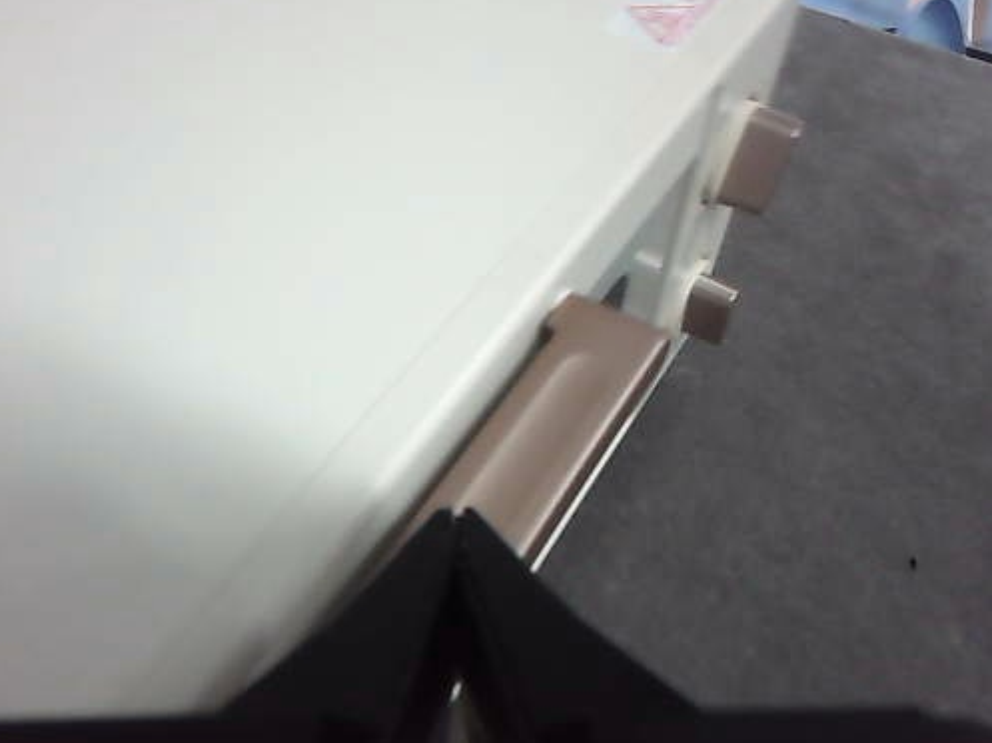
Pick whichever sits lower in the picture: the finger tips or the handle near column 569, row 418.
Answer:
the finger tips
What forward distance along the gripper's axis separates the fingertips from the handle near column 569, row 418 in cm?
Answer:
approximately 6 cm
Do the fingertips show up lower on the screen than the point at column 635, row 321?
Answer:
yes
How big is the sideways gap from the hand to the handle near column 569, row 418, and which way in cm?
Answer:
right 2 cm
